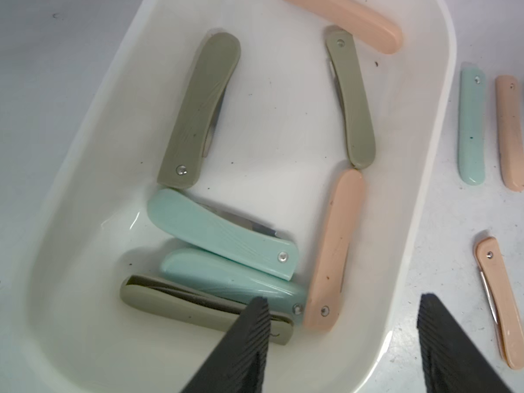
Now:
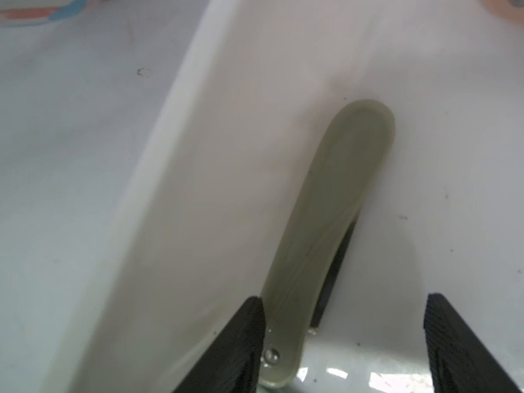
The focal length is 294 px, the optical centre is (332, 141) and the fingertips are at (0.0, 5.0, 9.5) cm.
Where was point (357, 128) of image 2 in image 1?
[220, 45]
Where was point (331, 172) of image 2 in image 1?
[208, 66]
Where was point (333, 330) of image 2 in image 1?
[216, 158]
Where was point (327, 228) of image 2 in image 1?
[209, 94]
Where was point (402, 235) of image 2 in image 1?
[250, 104]
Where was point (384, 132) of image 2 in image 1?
[235, 48]
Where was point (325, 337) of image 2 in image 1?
[212, 163]
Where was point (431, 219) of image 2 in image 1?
[264, 94]
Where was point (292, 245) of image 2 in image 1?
[188, 107]
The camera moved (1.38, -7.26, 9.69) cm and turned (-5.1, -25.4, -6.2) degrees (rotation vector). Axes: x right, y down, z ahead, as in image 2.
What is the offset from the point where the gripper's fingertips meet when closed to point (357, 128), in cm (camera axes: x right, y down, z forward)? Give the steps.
Match in image 1: (220, 45)
Lens distortion: small, but non-square pixels can throw off triangulation
Depth by eye ≈ 9.5 cm
Right of the camera = (x - centre x) · depth / focal length = (357 - 332) · 9.5 / 294 = 0.8 cm
Down from the camera = (y - centre y) · depth / focal length = (128 - 141) · 9.5 / 294 = -0.4 cm
From the fingertips = (right, down, depth) - fingertips = (0.8, -0.4, 9.5) - (0.0, 5.0, 9.5) = (0.8, -5.4, 0.0) cm
Between the fingers? no
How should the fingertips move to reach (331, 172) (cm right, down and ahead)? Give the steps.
Match in image 1: (208, 66)
Lens distortion: small, but non-square pixels can throw off triangulation
Depth by eye ≈ 9.6 cm
Right of the camera = (x - centre x) · depth / focal length = (331 - 332) · 9.6 / 294 = 0.0 cm
Down from the camera = (y - centre y) · depth / focal length = (172 - 141) · 9.6 / 294 = 1.0 cm
From the fingertips = (right, down, depth) - fingertips = (0.0, 1.0, 9.6) - (0.0, 5.0, 9.5) = (0.0, -4.0, 0.1) cm
Between the fingers? no
